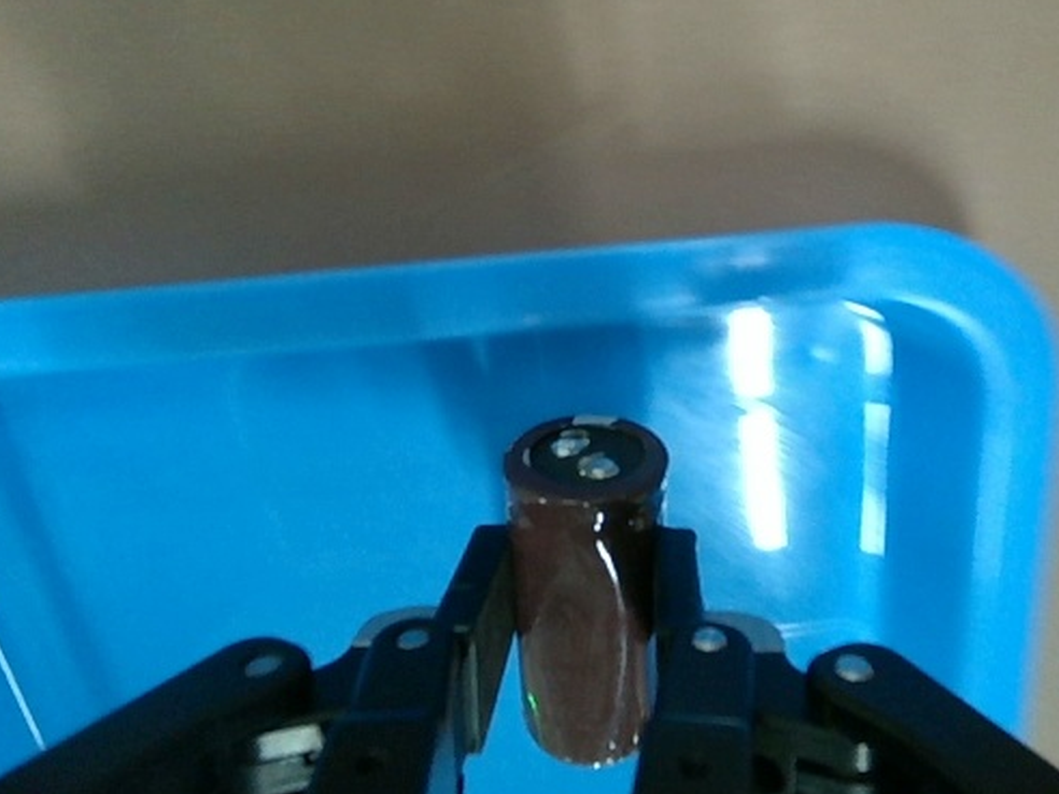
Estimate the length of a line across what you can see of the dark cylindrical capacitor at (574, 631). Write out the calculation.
Real span ≈ 6.5 cm
Endpoints: (566, 761), (588, 417)
Span in pixels = √((588 - 566)² + (761 - 417)²) = 345 px
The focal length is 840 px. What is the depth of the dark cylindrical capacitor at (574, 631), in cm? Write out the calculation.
Distance from the camera = focal length · real span / span in pixels = 840 · 6.5 / 345 = 15.8 cm
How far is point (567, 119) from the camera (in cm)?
16.2
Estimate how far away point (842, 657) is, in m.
0.11
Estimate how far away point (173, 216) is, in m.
0.17
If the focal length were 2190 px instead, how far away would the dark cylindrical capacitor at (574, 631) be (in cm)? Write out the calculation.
Distance from the camera = focal length · real span / span in pixels = 2190 · 6.5 / 345 = 41.3 cm
